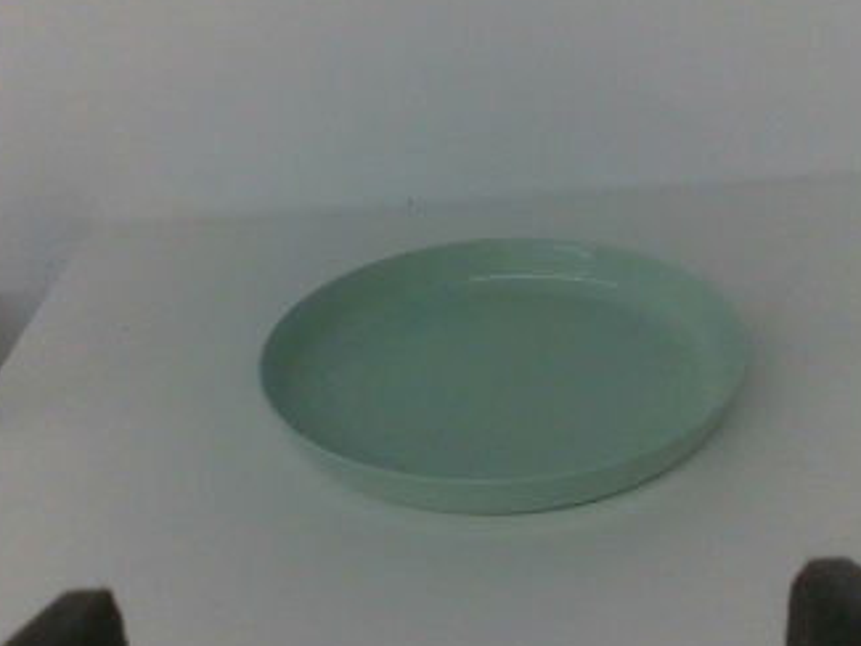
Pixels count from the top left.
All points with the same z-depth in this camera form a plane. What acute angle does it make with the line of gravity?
about 28°

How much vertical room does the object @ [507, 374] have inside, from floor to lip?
about 17 mm

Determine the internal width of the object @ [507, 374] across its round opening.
about 182 mm

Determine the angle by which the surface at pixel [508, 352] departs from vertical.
about 90°

